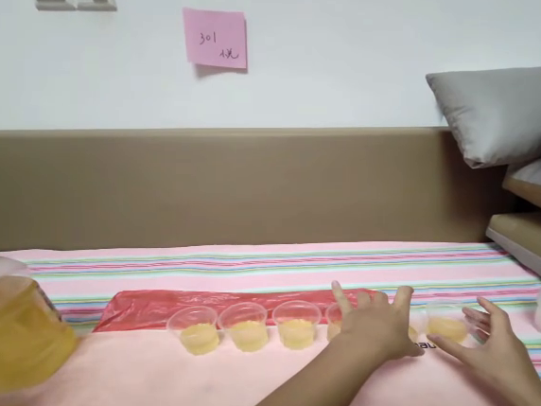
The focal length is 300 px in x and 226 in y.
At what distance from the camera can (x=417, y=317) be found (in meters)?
0.387

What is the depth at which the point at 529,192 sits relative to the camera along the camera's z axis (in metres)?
0.557

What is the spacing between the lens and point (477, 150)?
1.819 ft

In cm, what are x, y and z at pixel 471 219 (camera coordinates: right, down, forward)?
(53.3, 6.0, 75.1)

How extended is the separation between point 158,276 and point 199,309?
236 mm

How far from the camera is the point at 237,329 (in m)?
0.438

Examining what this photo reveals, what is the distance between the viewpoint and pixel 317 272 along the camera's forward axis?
0.595 meters

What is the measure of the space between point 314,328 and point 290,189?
469mm

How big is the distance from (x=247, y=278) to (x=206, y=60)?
0.684 meters

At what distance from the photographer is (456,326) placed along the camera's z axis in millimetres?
388

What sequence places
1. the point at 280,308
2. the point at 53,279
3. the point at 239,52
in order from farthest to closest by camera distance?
the point at 239,52, the point at 53,279, the point at 280,308

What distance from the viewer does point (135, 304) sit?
525 mm

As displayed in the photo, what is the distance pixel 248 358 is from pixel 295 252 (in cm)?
32.9

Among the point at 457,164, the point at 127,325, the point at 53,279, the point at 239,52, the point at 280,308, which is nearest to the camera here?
the point at 280,308

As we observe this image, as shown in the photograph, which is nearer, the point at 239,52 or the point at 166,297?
the point at 166,297

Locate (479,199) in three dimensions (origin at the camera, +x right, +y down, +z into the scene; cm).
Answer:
(54.0, -1.2, 73.9)

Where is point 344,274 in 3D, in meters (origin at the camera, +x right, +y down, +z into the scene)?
(0.153, 0.196, 0.590)

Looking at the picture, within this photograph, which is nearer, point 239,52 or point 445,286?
point 445,286

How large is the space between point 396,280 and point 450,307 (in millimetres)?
168

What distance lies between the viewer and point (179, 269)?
65.1 centimetres

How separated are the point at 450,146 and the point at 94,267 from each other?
92.0 cm

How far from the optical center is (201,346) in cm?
41.9

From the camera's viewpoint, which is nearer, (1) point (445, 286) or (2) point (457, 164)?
(1) point (445, 286)
